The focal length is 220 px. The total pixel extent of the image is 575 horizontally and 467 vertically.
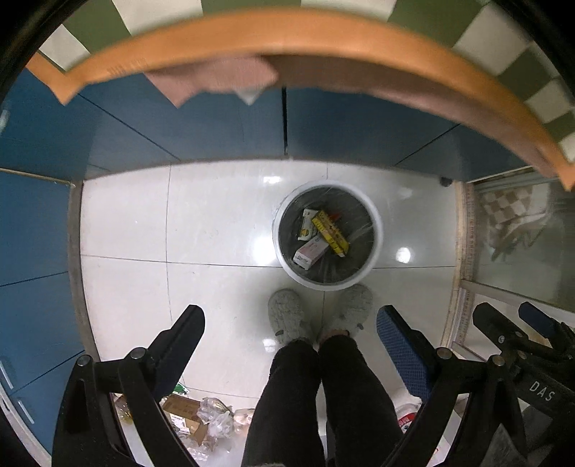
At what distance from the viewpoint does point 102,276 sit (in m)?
0.758

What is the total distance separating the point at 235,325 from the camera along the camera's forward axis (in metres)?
0.764

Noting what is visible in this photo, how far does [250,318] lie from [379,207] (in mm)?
624

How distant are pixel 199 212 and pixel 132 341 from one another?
2.363 feet

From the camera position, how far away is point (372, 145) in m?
0.493

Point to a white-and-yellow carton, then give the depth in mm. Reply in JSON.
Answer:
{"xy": [307, 224], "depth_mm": 629}

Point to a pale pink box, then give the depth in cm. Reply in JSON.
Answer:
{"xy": [310, 253], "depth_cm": 55.1}

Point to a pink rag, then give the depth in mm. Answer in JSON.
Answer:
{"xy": [212, 77], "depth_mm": 170}

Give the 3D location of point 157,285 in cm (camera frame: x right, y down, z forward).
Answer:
(-53.5, 16.8, 75.9)

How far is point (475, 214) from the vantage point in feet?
2.310

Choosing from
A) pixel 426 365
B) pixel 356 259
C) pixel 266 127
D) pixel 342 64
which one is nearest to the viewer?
pixel 426 365

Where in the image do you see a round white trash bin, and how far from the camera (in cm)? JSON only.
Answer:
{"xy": [373, 223], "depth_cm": 48.7}

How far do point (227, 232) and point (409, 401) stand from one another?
1.183m

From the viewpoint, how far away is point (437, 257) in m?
0.764

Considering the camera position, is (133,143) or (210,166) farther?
(210,166)

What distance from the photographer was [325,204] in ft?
2.058

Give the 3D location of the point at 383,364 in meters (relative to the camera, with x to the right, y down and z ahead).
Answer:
(0.401, 0.516, 0.775)

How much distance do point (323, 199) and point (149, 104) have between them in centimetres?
50.0

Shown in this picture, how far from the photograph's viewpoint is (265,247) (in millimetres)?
754

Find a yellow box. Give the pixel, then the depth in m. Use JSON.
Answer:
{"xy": [330, 234], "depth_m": 0.593}

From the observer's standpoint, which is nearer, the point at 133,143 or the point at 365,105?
the point at 365,105

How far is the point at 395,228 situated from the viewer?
757 millimetres
